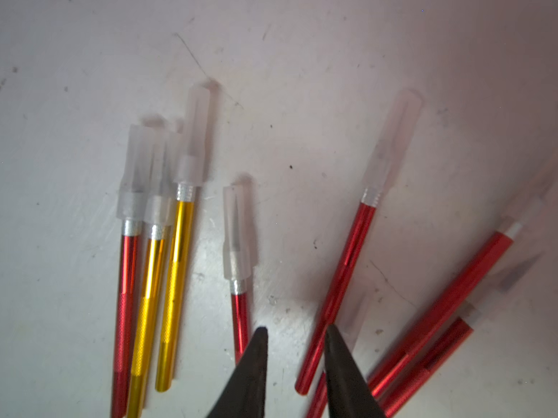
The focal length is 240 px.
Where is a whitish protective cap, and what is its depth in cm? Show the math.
Location: (140, 136)
Endpoints: (128, 219), (142, 126)
Apparent size = √((142 - 128)² + (219 - 126)²) = 94 px
Actual size ≈ 4.3 cm
Depth = focal length × actual size / apparent size = 240 × 4.3 / 94 = 11.0 cm
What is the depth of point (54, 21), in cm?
11.1
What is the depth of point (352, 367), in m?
0.071
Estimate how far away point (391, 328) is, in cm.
12.2
